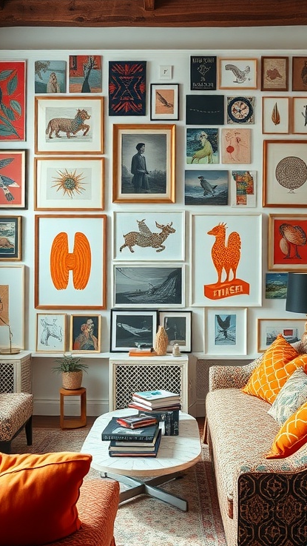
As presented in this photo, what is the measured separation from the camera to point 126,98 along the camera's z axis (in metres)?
5.44

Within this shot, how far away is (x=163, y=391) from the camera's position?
13.0 feet

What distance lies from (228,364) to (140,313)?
2.90ft

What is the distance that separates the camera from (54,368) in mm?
5588

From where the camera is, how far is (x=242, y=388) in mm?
4605

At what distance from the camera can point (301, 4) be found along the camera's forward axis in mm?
5292

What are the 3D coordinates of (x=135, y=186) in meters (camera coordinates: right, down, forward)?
(-0.15, -0.72, 5.45)

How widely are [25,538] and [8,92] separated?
14.3 feet

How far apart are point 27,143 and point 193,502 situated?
328cm

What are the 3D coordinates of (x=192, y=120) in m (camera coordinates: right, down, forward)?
(0.33, -1.26, 5.42)

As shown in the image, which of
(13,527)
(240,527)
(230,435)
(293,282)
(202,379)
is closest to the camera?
(13,527)

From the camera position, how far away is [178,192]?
5.46 metres

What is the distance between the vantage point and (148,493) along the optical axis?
3.75 meters

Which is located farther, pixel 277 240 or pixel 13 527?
pixel 277 240

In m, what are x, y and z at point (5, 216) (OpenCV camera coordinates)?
(-1.25, -0.48, 5.50)

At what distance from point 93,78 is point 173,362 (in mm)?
2441

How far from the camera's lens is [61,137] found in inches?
215

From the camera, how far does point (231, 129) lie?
17.7 feet

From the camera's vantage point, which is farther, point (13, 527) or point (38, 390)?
point (38, 390)

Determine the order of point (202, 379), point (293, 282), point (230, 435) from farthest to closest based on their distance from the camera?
point (202, 379)
point (293, 282)
point (230, 435)

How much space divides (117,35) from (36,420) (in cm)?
331

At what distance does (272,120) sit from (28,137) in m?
2.04
